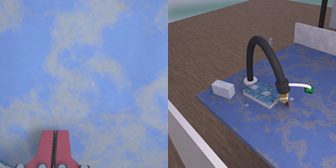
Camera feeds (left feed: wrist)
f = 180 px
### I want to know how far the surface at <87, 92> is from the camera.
The distance from the camera to the surface at <87, 92> comes out to 0.159 meters.

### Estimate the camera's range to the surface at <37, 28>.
The picture puts the surface at <37, 28> at a depth of 0.144 meters.

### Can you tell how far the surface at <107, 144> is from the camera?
The surface at <107, 144> appears at a camera distance of 0.173 meters.

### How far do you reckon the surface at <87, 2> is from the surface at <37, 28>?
A string stretched from the surface at <87, 2> to the surface at <37, 28> would measure 0.045 meters.

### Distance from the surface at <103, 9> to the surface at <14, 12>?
The surface at <103, 9> lies at a distance from the surface at <14, 12> of about 0.071 meters.

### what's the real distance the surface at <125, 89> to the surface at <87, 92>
Straight-line distance, the surface at <125, 89> to the surface at <87, 92>: 0.032 meters.

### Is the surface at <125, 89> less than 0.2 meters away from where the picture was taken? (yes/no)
Yes.

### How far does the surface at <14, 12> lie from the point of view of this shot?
From the look of it, the surface at <14, 12> is 0.140 meters from the camera.

